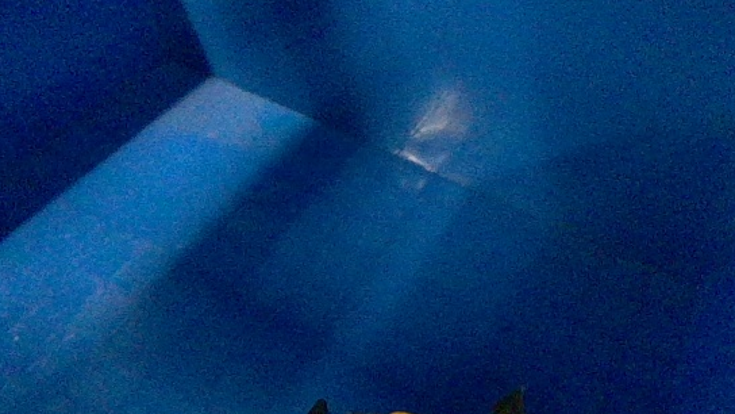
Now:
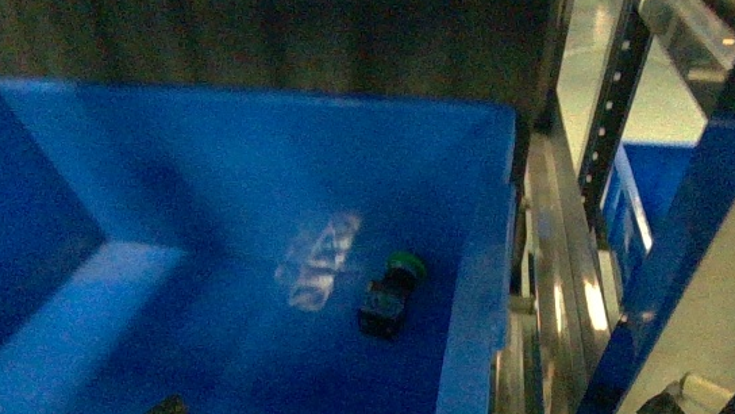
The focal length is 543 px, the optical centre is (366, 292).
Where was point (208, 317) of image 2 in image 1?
[326, 233]
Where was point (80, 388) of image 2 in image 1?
[142, 291]
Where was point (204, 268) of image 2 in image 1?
[333, 156]
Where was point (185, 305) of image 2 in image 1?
[299, 205]
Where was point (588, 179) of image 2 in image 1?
out of view
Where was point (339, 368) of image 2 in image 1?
[496, 375]
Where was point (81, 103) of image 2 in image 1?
out of view
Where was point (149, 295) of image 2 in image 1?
[253, 176]
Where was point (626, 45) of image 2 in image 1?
out of view
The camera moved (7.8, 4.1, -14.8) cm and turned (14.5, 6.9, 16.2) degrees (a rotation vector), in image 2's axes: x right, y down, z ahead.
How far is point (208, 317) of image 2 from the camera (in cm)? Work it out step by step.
Match in image 1: (326, 233)
Lens distortion: small
With the camera's turn undone = (326, 233) rotated by (-14.5, -6.9, -16.2) degrees = (264, 393)
Parallax in y = 393 - 317 = 76 px
Pixels from centre = 393 - 292 = 101 px
Depth = (focal length * move down - pixels from centre * move ahead) / parallax = (543 * 4.1 - 101 * (-14.8)) / 76 = (2226.3 - (-1494.8)) / 76 = 3721.1 / 76 = 49.0 cm
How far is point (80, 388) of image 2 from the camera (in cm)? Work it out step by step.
Match in image 1: (142, 291)
Lens distortion: small
With the camera's turn undone = (142, 291) rotated by (-14.5, -6.9, -16.2) degrees = (79, 515)
Parallax in y = 515 - 388 = 127 px
Pixels from centre = 515 - 292 = 223 px
Depth = (focal length * move down - pixels from centre * move ahead) / parallax = (543 * 4.1 - 223 * (-14.8)) / 127 = (2226.3 - (-3300.4)) / 127 = 5526.7 / 127 = 43.5 cm
